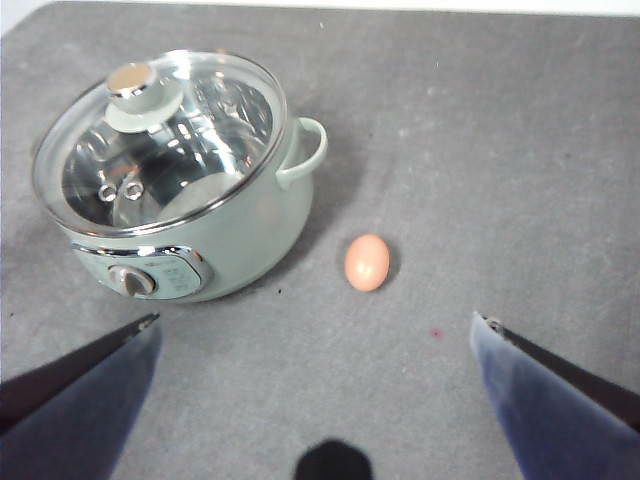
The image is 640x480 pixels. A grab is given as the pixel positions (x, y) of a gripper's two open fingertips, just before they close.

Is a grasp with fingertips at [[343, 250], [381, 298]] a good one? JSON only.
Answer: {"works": true}

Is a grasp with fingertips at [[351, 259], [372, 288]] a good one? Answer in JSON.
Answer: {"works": false, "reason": "too_narrow"}

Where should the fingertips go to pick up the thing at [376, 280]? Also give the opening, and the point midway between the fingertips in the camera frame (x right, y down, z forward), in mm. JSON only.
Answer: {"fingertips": [[339, 263], [400, 275]], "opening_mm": 62, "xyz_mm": [40, 31, 443]}

